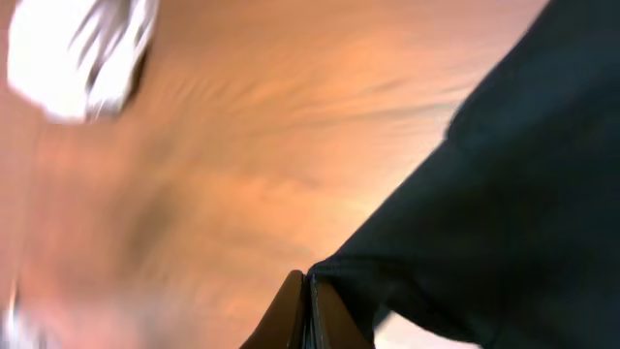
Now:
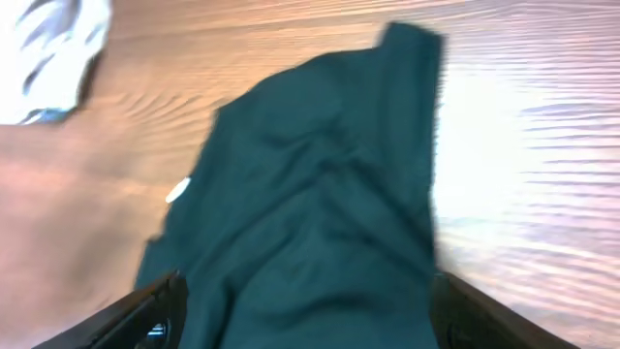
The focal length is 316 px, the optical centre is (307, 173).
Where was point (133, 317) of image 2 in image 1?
on the gripper
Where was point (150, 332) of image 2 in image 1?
on the gripper
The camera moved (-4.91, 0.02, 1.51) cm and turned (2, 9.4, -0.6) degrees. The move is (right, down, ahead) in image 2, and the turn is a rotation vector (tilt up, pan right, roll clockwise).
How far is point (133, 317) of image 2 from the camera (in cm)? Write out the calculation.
Same point in image 1: it moves with the camera, so can't triangulate
Depth by eye ≈ 6.7 cm
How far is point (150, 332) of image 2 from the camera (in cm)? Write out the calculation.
Same point in image 1: it moves with the camera, so can't triangulate
Depth by eye ≈ 7.5 cm
